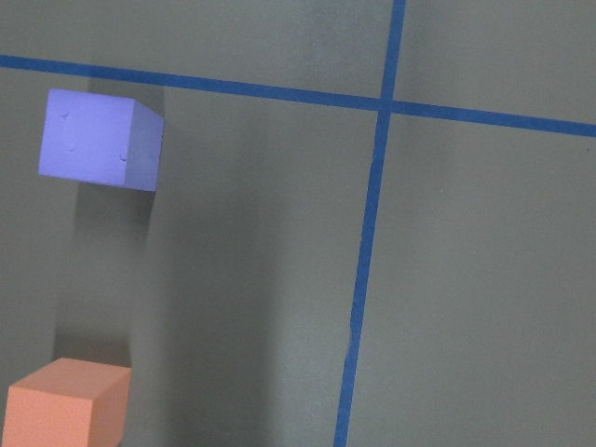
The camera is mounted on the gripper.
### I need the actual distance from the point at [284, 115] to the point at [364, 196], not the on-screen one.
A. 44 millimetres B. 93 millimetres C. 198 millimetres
B.

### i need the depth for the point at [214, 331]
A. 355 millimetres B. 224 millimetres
A.

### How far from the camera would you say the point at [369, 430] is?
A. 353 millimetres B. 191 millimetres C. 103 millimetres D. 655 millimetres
A.

